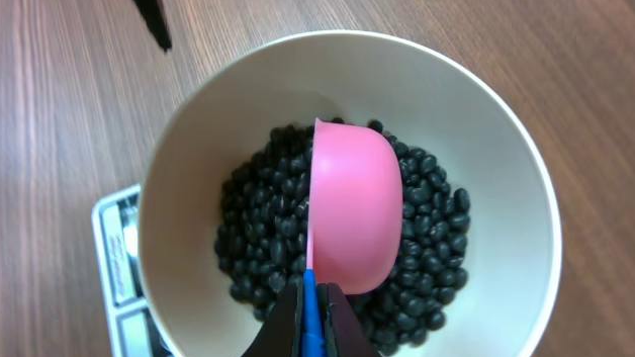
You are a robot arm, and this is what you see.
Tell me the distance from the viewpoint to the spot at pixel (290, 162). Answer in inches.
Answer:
7.3 in.
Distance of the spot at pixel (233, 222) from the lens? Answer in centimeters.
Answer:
17.7 cm.
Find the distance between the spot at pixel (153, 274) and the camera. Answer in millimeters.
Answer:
127 mm.
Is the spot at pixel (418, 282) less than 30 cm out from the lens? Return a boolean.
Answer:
True
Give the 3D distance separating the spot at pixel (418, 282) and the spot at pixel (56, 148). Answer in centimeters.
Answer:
27.8 cm.
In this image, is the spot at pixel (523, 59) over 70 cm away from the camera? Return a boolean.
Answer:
False
